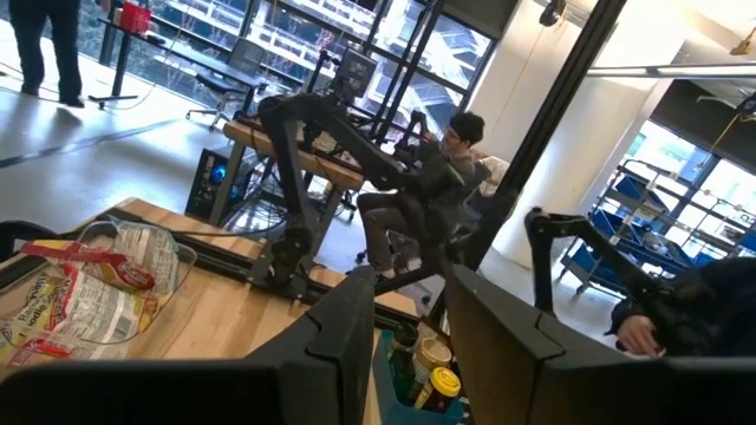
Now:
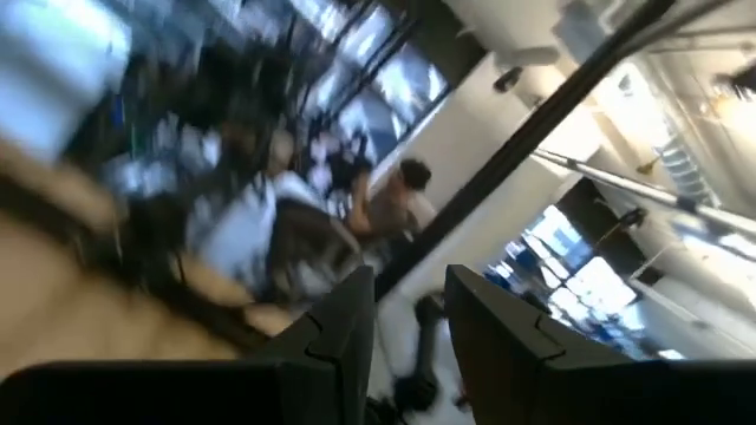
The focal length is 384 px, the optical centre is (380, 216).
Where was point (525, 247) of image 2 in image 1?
[625, 174]
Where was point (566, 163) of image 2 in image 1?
[645, 73]
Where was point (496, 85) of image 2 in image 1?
[542, 19]
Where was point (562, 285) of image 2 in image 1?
[684, 202]
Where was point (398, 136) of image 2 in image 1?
[457, 103]
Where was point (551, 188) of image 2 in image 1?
[637, 104]
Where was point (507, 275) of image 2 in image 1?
[614, 210]
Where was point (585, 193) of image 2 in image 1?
[684, 94]
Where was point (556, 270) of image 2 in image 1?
[673, 188]
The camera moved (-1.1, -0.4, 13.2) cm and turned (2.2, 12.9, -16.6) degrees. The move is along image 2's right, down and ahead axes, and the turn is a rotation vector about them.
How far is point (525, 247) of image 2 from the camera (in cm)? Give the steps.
Same point in image 1: (625, 174)
Lens distortion: small
Corrected for the turn = (625, 174) rotated by (-2.2, -12.9, 16.6) degrees = (517, 245)
Shift in x = 517 - 525 = -8 px, too small to triangulate
Depth ≈ 456.1 cm
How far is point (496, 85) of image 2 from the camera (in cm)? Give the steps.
Same point in image 1: (542, 19)
Lens distortion: small
Corrected for the turn = (542, 19) rotated by (-2.2, -12.9, 16.6) degrees = (489, 89)
Shift in x = 489 - 496 = -7 px, too small to triangulate
Depth ≈ 430.2 cm
